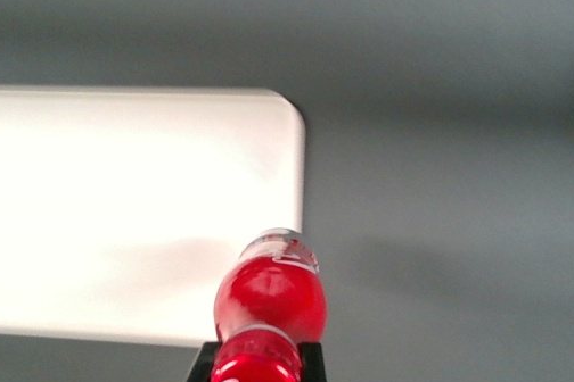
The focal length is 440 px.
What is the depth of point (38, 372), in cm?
49.0
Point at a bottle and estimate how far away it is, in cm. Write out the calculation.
Pixel: (269, 301)
Opposite edges: (216, 330), (321, 336)
Size in pixels = √((321 − 216)² + (336 − 330)²) = 105 px
Actual size ≈ 4.1 cm
Distance = focal length × actual size ÷ size in pixels = 440 × 4.1 ÷ 105 = 17.2 cm
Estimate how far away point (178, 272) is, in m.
0.469
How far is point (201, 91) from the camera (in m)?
0.449
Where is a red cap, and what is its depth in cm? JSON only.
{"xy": [256, 370], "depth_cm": 12.0}
